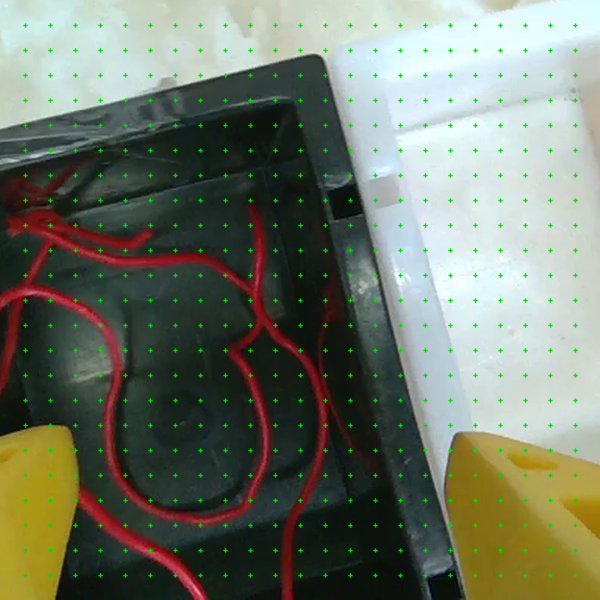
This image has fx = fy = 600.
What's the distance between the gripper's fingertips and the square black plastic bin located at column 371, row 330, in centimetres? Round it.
around 5 cm

